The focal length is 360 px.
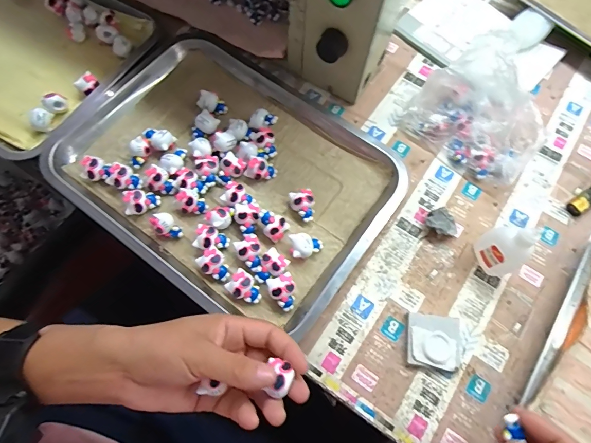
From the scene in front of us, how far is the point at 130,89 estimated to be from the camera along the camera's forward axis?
1.455ft

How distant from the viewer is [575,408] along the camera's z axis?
34.4cm

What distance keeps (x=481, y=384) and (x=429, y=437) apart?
0.072 m

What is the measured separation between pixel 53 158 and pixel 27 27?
0.829 ft

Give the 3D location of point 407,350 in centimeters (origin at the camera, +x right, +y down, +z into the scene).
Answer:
(10.8, 12.5, 35.3)

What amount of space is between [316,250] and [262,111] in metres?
0.176

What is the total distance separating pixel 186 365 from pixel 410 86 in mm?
419

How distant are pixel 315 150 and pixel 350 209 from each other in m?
0.083

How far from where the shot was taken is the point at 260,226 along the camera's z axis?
39.1cm

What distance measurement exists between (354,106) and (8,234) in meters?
0.588

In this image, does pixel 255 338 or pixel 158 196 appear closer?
pixel 255 338

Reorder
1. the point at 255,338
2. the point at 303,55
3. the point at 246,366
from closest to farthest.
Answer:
the point at 246,366 < the point at 255,338 < the point at 303,55

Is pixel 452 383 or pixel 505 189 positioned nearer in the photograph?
pixel 452 383

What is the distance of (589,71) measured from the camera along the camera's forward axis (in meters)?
0.490

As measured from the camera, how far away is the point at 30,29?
50.2cm

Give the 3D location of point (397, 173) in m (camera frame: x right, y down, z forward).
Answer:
(0.114, -0.054, 0.407)

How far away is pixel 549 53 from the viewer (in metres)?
0.489

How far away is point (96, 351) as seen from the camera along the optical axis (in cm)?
26.3

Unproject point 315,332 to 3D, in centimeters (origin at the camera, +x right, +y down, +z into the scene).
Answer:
(1.9, 10.9, 35.9)

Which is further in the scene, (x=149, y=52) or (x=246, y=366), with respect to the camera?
(x=149, y=52)

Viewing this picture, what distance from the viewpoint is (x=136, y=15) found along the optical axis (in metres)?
0.501

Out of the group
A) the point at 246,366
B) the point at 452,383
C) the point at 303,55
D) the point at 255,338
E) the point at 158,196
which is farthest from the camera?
the point at 303,55

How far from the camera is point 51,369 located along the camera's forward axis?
0.873 ft
